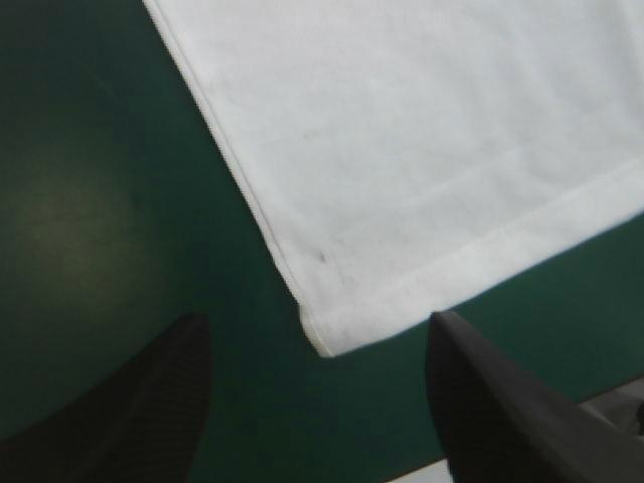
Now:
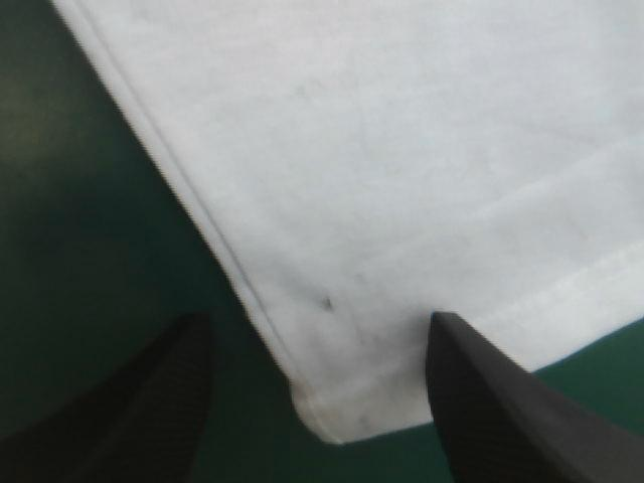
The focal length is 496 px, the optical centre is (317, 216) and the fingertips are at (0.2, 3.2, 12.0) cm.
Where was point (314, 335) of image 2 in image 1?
[314, 276]
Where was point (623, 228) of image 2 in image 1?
[501, 215]
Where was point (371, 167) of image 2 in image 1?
[345, 176]
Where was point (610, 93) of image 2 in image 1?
[476, 132]
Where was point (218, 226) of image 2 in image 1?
[261, 207]
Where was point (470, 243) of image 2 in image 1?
[405, 220]
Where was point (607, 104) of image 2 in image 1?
[475, 140]
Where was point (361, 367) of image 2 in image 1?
[342, 298]
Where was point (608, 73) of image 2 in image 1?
[472, 124]
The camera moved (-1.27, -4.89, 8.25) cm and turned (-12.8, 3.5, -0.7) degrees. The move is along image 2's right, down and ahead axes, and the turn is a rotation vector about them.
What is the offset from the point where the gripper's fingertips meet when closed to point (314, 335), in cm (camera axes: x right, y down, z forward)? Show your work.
Same point in image 1: (314, 276)
Lens distortion: small
Without the rotation = (314, 276) rotated by (12.8, -3.5, 0.7) degrees = (284, 164)
Parallax in y = 164 - 335 = -171 px
Pixels from centre = 164 - 216 = -52 px
Depth = (focal length * move down - pixels from centre * move ahead) / parallax = (496 * (-4.89) - (-52) * 8.25) / (-171) = (-2425.44 - (-429)) / (-171) = -1996.44 / (-171) = 11.7 cm
Right of the camera = (x - centre x) * depth / focal length = (314 - 317) * 11.7 / 496 = -0.1 cm
Down from the camera = (y - centre y) * depth / focal length = (335 - 216) * 11.7 / 496 = 2.8 cm
From the fingertips = (right, down, depth) - fingertips = (-0.1, 2.8, 11.7) - (0.2, 3.2, 12.0) = (-0.3, -0.4, -0.3) cm
Would closing now pinch that exact spot? yes
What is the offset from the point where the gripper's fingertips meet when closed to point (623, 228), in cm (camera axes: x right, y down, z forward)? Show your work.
Same point in image 1: (501, 215)
Lens distortion: small
Without the rotation = (501, 215) rotated by (12.8, -3.5, 0.7) degrees = (472, 106)
Parallax in x = 472 - 623 = -151 px
Pixels from centre = 472 - 317 = 155 px
Depth = (focal length * move right - pixels from centre * move ahead) / parallax = (496 * (-1.27) - 155 * 8.25) / (-151) = (-629.92 - 1278.75) / (-151) = -1908.67 / (-151) = 12.6 cm
Right of the camera ~ 7.6 cm
Down from the camera ~ 0.3 cm
From the fingertips = (right, down, depth) - fingertips = (7.6, 0.3, 12.6) - (0.2, 3.2, 12.0) = (7.4, -2.9, 0.6) cm
Would closing now pinch that exact spot? no
